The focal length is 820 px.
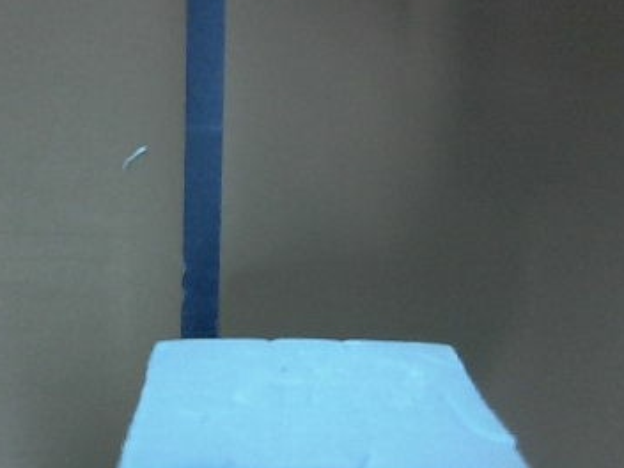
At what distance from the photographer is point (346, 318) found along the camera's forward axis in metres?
0.222

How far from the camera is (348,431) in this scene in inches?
5.10

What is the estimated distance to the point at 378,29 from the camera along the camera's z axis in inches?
8.42

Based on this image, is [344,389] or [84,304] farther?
[84,304]

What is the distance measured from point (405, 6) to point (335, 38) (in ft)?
0.064

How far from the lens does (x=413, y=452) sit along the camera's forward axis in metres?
0.124

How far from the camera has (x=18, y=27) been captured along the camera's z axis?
20.5 cm

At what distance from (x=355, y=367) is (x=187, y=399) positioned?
0.109ft

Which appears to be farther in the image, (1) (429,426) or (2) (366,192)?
(2) (366,192)

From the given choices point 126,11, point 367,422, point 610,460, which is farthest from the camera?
point 610,460

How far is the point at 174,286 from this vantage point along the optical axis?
216mm

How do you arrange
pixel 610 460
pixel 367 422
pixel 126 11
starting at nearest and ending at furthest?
pixel 367 422 < pixel 126 11 < pixel 610 460

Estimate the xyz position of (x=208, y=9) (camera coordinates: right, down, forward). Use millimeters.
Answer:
(-27, -58, 209)

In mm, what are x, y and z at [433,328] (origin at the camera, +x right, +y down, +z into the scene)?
(32, 25, 224)

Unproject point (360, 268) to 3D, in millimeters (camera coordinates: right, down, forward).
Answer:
(13, 9, 220)

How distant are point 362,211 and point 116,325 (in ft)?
0.237

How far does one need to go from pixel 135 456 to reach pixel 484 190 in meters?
0.132

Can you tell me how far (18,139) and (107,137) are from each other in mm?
23

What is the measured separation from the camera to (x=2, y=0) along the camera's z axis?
0.204 metres

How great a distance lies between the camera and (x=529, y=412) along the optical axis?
229 millimetres

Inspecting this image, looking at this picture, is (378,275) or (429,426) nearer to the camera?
(429,426)

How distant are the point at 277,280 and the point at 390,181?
0.130 ft

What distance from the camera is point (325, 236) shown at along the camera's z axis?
0.219 metres
